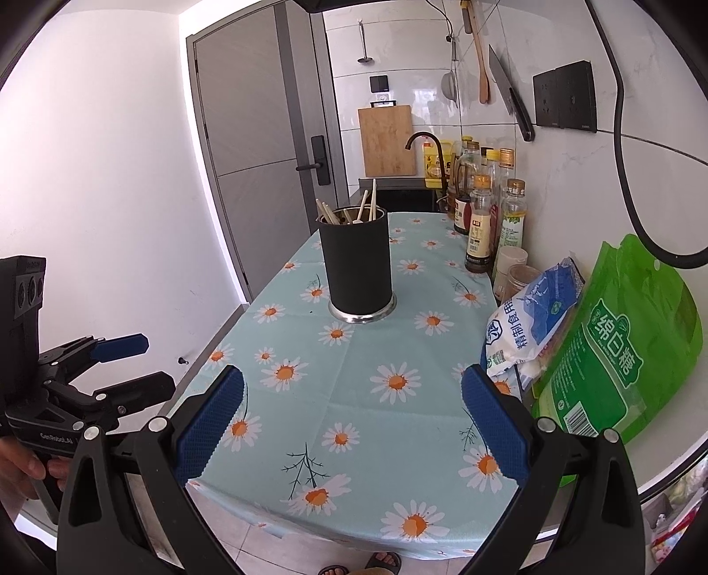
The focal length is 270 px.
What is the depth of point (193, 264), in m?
1.532
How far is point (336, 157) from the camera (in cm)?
129.2
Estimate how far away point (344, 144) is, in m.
1.238
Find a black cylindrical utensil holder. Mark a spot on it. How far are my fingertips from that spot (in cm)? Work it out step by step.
Where the fingertips would meet: at (353, 368), depth ~ 12.9 cm
Black cylindrical utensil holder: at (357, 252), depth ~ 38.3 cm
Forward = object depth - fingertip depth = 38.3 - 12.9 = 25.4 cm
Right of the fingertips ~ 0.8 cm
Down from the fingertips ~ -9.5 cm
Distance = sqrt(forward**2 + right**2 + down**2) = sqrt(25.4**2 + 0.8**2 + (-9.5)**2) = 27.1 cm
